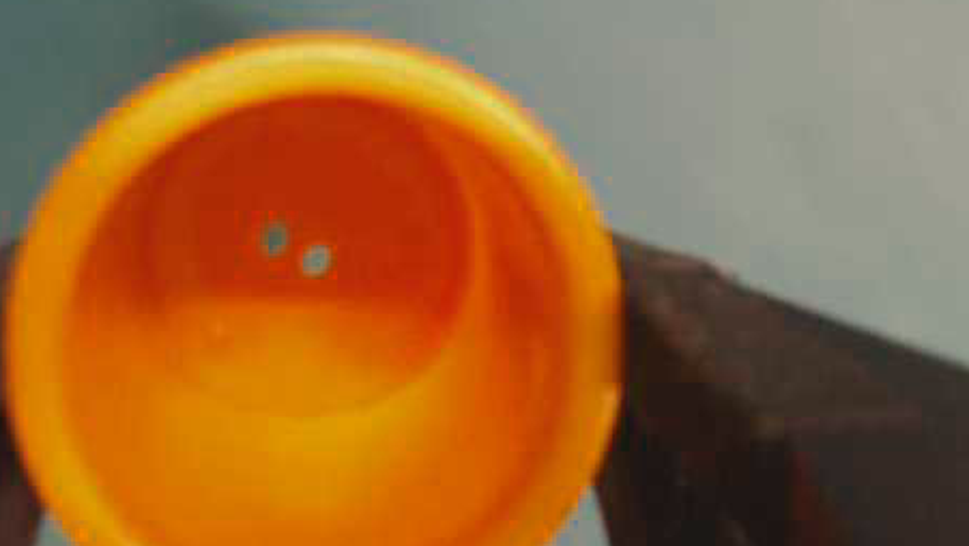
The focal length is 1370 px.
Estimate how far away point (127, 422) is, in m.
0.14
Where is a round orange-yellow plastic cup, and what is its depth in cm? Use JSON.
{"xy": [263, 480], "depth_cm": 14.7}
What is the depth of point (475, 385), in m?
0.15
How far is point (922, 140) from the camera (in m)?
0.23
